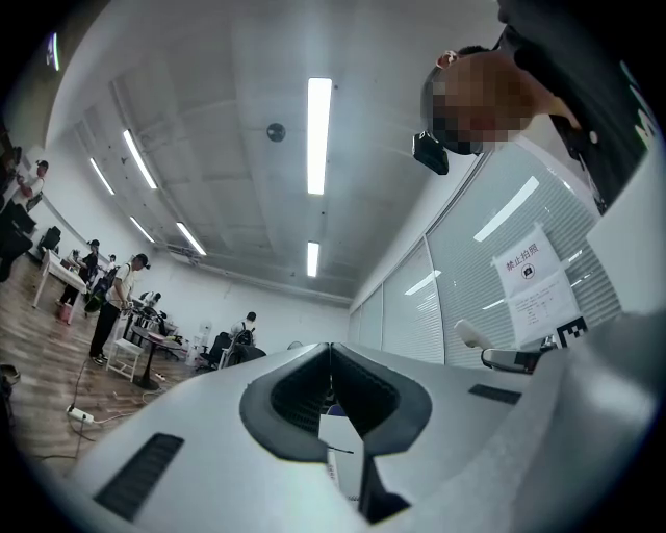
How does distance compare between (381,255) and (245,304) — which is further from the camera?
(245,304)

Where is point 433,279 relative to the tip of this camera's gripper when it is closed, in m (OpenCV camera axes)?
(0.828, 0.049, 1.063)

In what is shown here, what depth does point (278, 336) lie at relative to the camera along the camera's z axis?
3864 mm

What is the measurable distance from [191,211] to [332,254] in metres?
4.006

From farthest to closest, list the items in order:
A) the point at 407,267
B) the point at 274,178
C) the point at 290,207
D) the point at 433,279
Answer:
the point at 290,207
the point at 274,178
the point at 407,267
the point at 433,279

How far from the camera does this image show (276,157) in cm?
214.0

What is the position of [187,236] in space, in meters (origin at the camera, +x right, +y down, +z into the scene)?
(-3.367, -0.709, 2.838)

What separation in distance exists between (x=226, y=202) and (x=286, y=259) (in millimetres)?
2255

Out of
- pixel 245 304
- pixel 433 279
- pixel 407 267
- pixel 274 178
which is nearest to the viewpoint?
pixel 433 279

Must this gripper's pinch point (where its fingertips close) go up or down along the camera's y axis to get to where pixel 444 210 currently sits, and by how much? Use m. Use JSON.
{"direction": "up", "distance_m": 0.535}

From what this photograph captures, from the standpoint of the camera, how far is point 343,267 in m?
4.362

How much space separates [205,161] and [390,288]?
3.954 m

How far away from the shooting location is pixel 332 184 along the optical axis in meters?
2.430

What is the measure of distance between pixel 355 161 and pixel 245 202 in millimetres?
2411

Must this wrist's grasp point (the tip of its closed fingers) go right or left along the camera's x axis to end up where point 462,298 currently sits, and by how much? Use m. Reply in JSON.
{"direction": "right", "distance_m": 0.836}

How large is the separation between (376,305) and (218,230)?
450.5cm

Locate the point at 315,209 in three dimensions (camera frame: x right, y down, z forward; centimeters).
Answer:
(-33.4, -112.6, 294.6)

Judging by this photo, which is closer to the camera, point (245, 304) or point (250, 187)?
point (250, 187)

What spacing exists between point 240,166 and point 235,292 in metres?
3.453

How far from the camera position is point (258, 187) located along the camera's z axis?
266.0 cm

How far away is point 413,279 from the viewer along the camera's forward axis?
4.991 ft

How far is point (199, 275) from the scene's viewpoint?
13.858 feet

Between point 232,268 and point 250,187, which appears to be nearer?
point 250,187

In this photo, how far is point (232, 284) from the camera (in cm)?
430.9

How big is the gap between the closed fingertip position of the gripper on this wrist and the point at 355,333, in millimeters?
3542

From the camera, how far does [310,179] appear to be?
1.570 metres

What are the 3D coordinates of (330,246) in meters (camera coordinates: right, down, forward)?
(-0.061, -0.514, 3.779)
